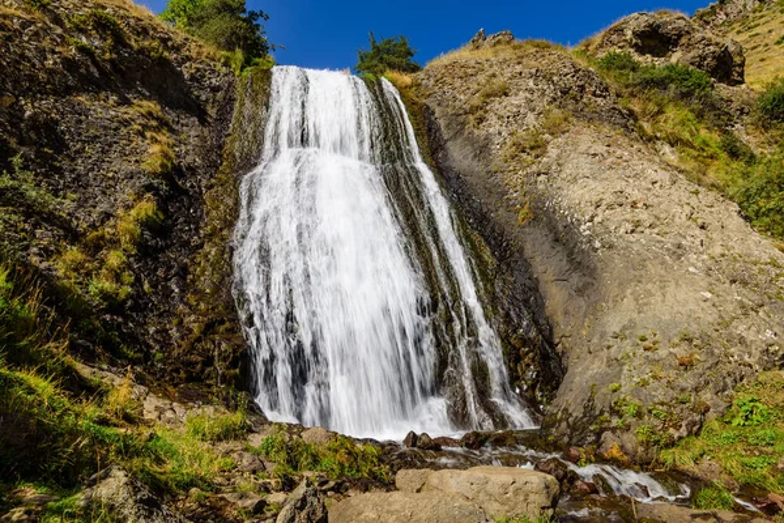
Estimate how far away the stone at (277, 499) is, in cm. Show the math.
Opposite edges: (265, 497), (286, 497)
True size ≈ 22.3 cm
Size in the image = 286 - 265 = 21 px
Focal length ≈ 440 px
Distance from the camera = focal length * true size / size in the image = 440 * 22.3 / 21 = 467.2 cm
